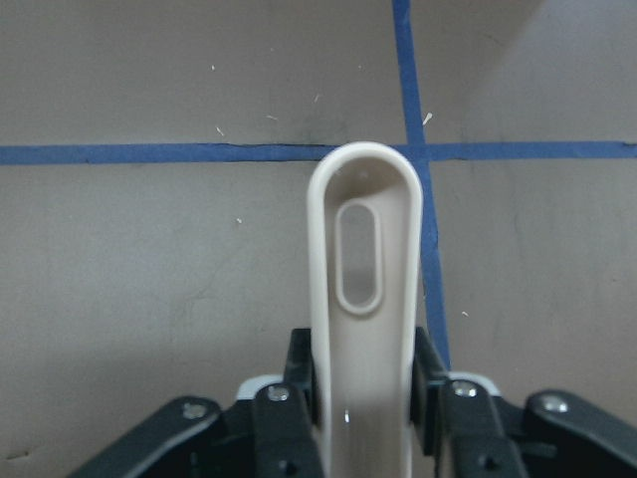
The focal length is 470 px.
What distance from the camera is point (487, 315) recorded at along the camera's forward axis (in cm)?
23.6

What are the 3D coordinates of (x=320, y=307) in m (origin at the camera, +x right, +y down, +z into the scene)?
(-0.002, 0.020, 0.137)

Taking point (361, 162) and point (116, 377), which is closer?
point (361, 162)

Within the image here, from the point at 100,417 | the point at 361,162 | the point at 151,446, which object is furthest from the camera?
the point at 100,417

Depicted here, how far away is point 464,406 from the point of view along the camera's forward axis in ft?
0.339

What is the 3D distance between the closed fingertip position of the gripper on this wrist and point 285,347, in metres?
0.072

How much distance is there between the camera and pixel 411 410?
5.67 inches

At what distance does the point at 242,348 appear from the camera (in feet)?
0.722

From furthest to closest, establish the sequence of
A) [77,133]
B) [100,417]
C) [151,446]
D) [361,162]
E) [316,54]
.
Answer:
[316,54] > [77,133] > [100,417] > [361,162] > [151,446]

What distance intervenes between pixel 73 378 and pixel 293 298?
0.105m

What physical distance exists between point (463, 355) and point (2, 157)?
0.245 m

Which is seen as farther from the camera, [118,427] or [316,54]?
[316,54]

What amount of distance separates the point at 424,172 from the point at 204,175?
0.375 ft

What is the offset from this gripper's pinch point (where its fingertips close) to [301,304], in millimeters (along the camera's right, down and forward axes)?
(-24, -6, 68)

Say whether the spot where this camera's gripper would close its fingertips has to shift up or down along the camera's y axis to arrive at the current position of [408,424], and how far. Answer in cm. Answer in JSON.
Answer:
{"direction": "down", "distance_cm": 2.2}

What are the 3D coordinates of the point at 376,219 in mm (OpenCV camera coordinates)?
(17, -6, 154)

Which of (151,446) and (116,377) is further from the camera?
(116,377)

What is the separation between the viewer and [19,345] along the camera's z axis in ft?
0.688

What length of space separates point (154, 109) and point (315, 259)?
0.152m

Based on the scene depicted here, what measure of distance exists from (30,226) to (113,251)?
41 millimetres

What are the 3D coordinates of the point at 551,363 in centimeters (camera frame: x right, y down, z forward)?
(11.4, 6.4, 23.5)

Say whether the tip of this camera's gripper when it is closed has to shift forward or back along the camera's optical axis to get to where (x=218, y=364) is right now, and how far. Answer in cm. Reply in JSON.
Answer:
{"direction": "forward", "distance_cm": 5.8}

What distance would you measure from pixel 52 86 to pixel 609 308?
310mm

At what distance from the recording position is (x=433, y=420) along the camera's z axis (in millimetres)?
120

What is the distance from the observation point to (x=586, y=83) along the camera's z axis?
10.64 inches

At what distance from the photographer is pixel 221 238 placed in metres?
0.229

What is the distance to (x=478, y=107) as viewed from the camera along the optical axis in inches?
10.20
